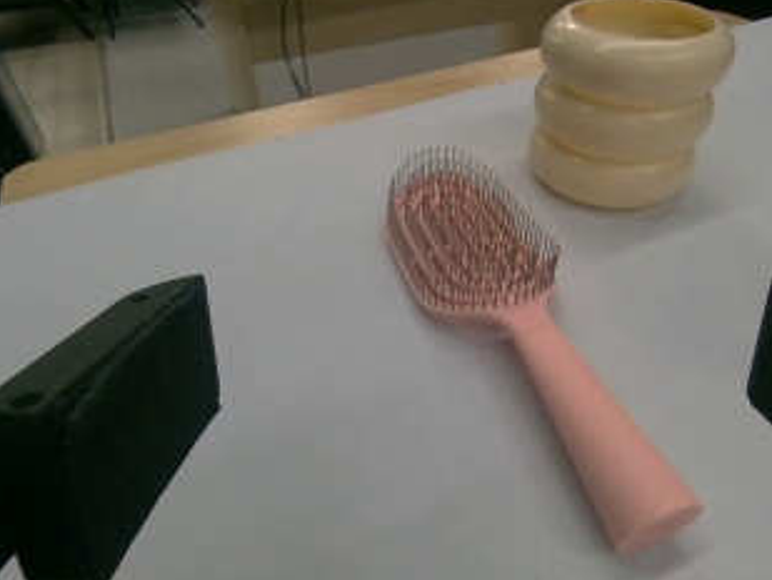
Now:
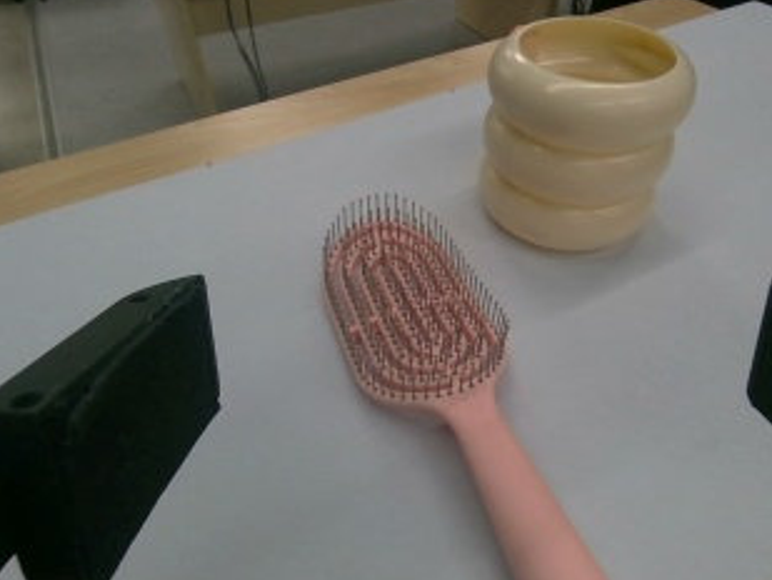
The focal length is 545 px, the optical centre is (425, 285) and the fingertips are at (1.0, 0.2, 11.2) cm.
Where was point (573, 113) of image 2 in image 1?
[619, 69]
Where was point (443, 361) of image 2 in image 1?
[498, 282]
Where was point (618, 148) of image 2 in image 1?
[661, 103]
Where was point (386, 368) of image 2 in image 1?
[445, 289]
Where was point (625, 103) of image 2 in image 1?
[668, 59]
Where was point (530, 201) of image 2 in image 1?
[579, 160]
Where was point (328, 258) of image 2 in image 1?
[392, 204]
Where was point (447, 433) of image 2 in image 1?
[503, 345]
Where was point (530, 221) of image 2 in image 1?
[579, 179]
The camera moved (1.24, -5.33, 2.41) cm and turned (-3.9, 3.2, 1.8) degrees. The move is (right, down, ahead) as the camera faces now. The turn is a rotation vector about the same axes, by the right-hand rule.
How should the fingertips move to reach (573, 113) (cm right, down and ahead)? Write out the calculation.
Match in image 1: (619, 69)
Lens distortion: small
Corrected for the turn = (619, 69) rotated by (3.9, -3.2, -1.8) degrees = (583, 24)
Shift in y = 24 - 113 = -89 px
Pixels from centre = 24 - 285 = -261 px
Depth = (focal length * move down - pixels from centre * move ahead) / shift = (545 * (-5.33) - (-261) * 2.41) / (-89) = (-2904.85 - (-629.01)) / (-89) = -2275.84 / (-89) = 25.6 cm
Right of the camera = (x - centre x) * depth / focal length = (573 - 425) * 25.6 / 545 = 7.0 cm
Down from the camera = (y - centre y) * depth / focal length = (113 - 285) * 25.6 / 545 = -8.1 cm
From the fingertips = (right, down, depth) - fingertips = (7.0, -8.1, 25.6) - (1.0, 0.2, 11.2) = (6.0, -8.3, 14.4) cm
Between the fingers? no
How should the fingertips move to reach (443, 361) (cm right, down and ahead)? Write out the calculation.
Match in image 1: (498, 282)
Lens distortion: small
Corrected for the turn = (498, 282) rotated by (3.9, -3.2, -1.8) degrees = (467, 243)
Shift in y = 243 - 361 = -118 px
Pixels from centre = 243 - 285 = -42 px
Depth = (focal length * move down - pixels from centre * move ahead) / shift = (545 * (-5.33) - (-42) * 2.41) / (-118) = (-2904.85 - (-101.22)) / (-118) = -2803.63 / (-118) = 23.8 cm
Right of the camera = (x - centre x) * depth / focal length = (443 - 425) * 23.8 / 545 = 0.8 cm
Down from the camera = (y - centre y) * depth / focal length = (361 - 285) * 23.8 / 545 = 3.3 cm
From the fingertips = (right, down, depth) - fingertips = (0.8, 3.3, 23.8) - (1.0, 0.2, 11.2) = (-0.2, 3.1, 12.6) cm
Between the fingers? no
